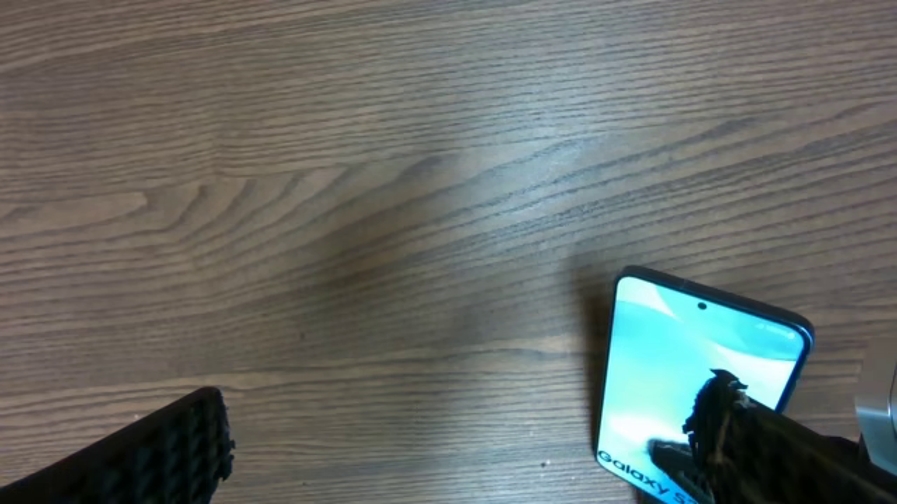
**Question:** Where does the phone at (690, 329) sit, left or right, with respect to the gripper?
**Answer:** Right

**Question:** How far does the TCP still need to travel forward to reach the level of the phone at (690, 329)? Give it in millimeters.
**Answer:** About 97 millimetres

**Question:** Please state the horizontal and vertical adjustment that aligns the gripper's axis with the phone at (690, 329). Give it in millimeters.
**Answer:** Right: 109 millimetres, down: 48 millimetres

